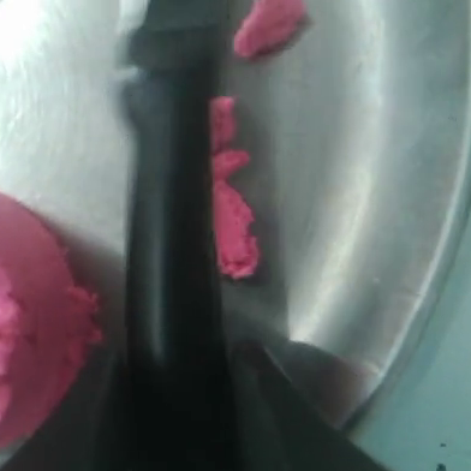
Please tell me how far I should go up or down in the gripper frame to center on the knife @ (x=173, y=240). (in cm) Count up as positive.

3.5

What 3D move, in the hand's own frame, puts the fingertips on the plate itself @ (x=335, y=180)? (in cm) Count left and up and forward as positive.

-3.8, 4.2, 2.7

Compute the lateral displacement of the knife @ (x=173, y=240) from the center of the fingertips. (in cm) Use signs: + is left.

-0.2

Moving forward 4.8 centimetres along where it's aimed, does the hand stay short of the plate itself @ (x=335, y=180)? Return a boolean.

false

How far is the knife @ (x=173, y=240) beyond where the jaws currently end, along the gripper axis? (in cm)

0.5

